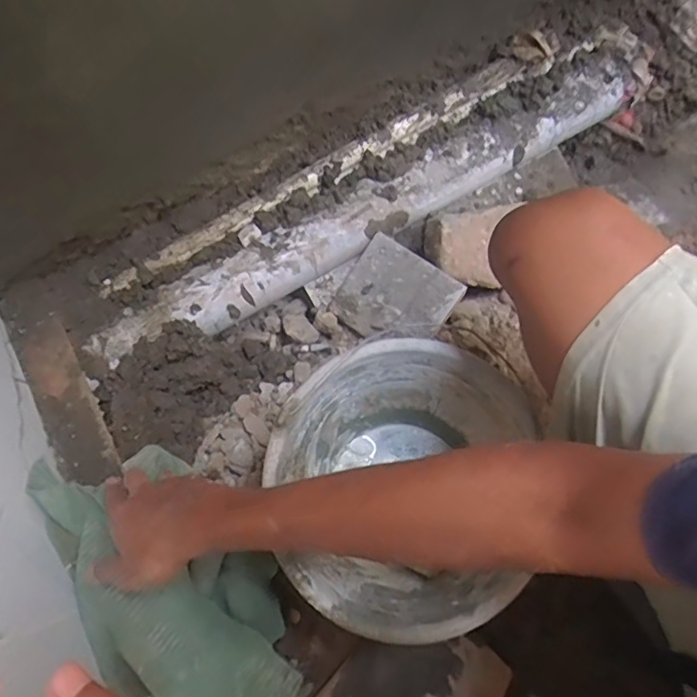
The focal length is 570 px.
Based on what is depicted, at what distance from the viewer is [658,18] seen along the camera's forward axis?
0.81 m

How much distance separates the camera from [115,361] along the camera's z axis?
0.68 meters

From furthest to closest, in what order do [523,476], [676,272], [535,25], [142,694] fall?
[535,25] → [142,694] → [676,272] → [523,476]

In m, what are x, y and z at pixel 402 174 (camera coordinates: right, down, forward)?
(0.067, -0.219, 0.721)

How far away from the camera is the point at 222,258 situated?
27.72 inches

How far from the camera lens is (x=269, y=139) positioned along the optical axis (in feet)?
2.23

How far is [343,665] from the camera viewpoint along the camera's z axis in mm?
584

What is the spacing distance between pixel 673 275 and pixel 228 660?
0.51 m

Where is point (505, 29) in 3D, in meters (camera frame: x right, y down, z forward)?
(0.197, -0.398, 0.717)

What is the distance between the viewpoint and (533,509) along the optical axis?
1.099 feet

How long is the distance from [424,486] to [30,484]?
399 mm

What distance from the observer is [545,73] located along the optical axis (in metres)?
0.76

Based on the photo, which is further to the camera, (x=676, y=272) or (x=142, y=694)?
(x=142, y=694)

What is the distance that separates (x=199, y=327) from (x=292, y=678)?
1.298ft

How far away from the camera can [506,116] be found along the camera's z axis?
2.418ft

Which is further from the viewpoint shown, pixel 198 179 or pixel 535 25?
pixel 535 25

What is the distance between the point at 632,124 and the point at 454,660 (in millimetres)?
747

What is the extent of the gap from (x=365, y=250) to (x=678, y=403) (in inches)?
17.24

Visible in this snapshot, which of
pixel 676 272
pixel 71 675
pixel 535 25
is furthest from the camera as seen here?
pixel 535 25

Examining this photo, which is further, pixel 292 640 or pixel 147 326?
pixel 147 326

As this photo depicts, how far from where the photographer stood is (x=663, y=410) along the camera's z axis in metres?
0.37

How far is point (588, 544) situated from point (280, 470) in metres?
0.28

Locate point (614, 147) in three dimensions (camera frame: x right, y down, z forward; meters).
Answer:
(0.394, -0.297, 0.851)
